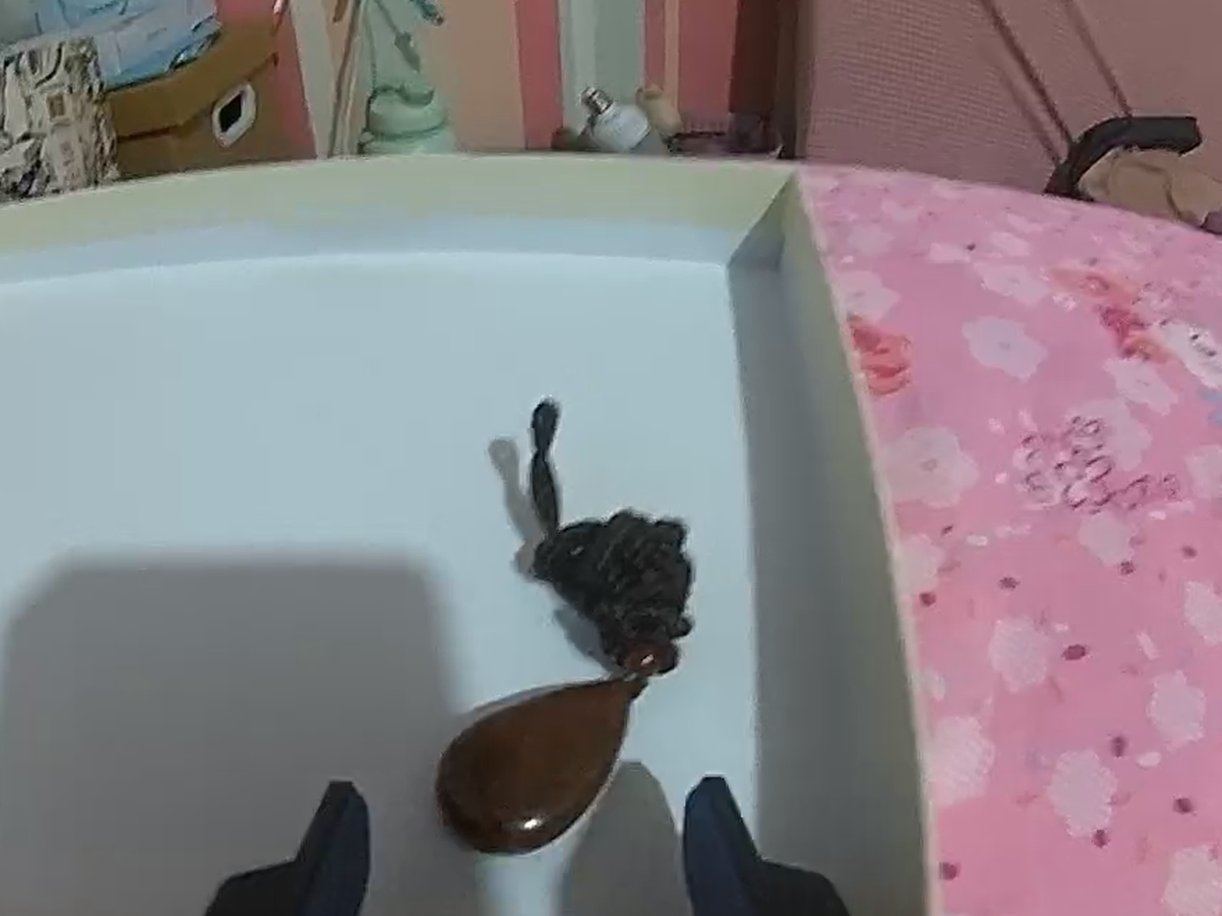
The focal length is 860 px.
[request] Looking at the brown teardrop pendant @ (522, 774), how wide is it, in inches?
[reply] 0.9 inches
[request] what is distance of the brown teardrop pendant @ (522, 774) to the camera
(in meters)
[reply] That's 0.134 meters.
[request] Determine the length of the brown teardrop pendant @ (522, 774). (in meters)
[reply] It's 0.032 meters long.
